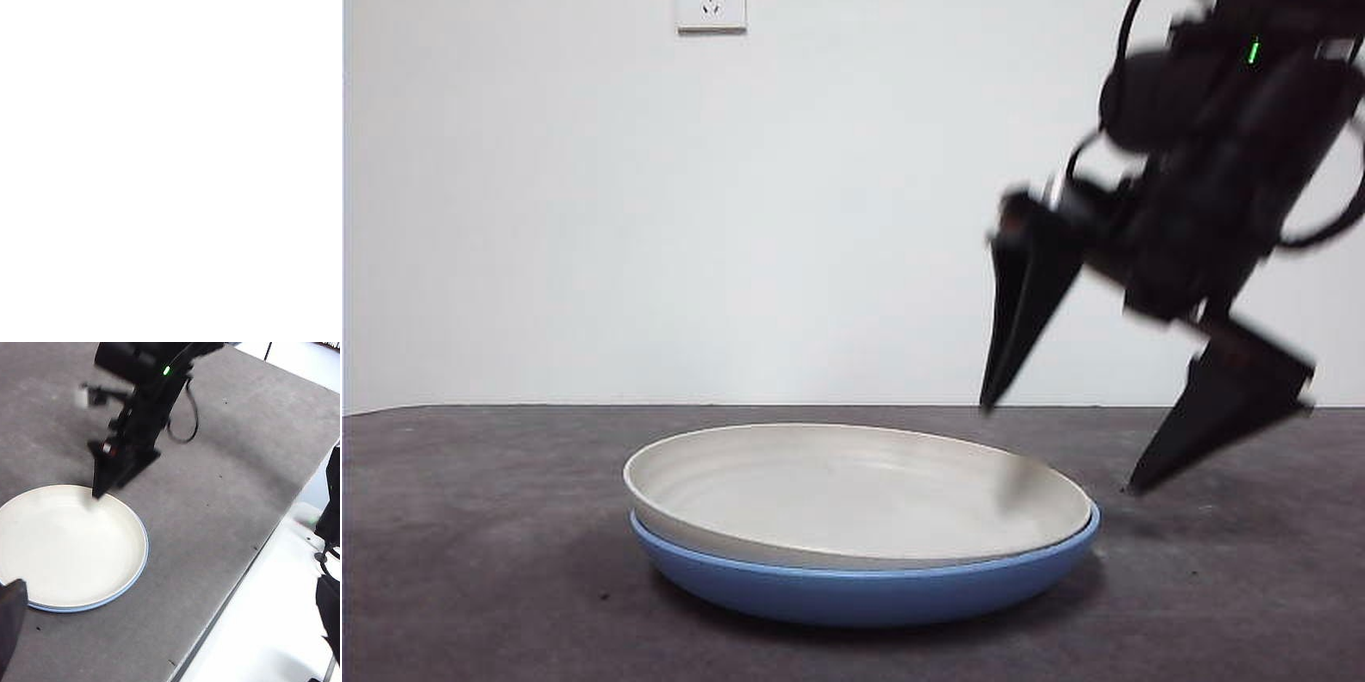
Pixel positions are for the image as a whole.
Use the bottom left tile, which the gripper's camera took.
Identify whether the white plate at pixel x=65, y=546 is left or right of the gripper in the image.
Left.
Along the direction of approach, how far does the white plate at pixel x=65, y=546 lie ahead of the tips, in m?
0.374 metres.
